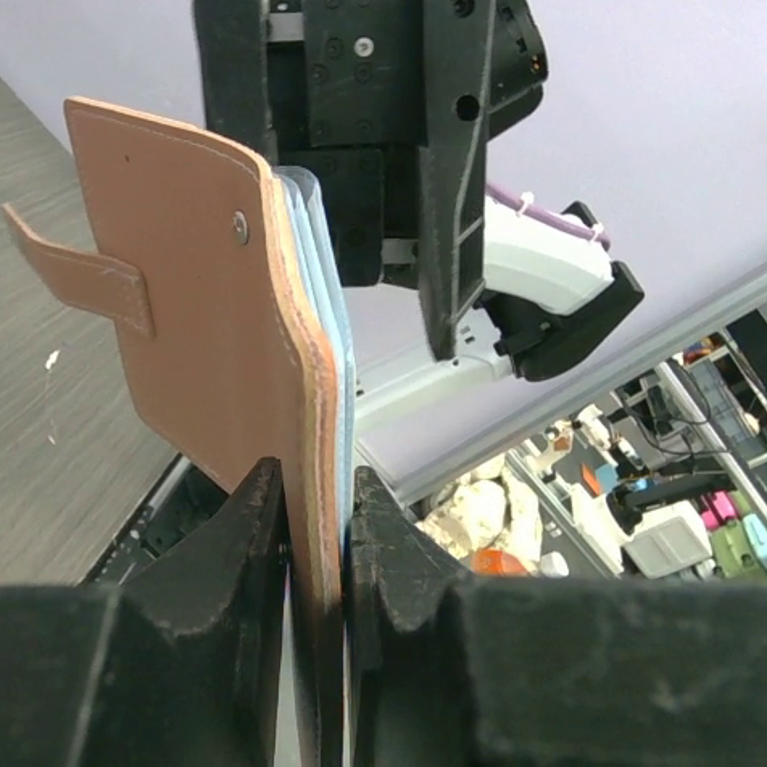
To grab the brown cover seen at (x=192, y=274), do I steer left or right?
The side of the gripper that the brown cover is on is the left.
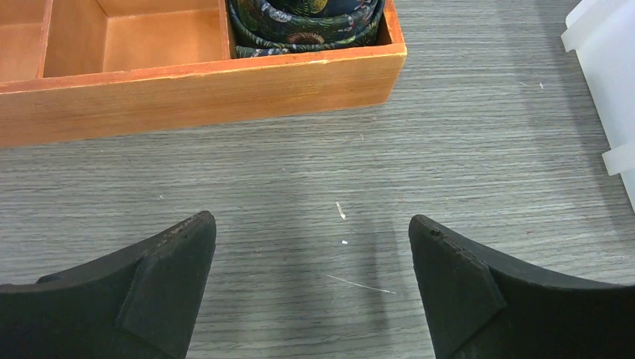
To grab the brown holder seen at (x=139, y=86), do I steer left or right?
The side of the gripper that the brown holder is on is the left.
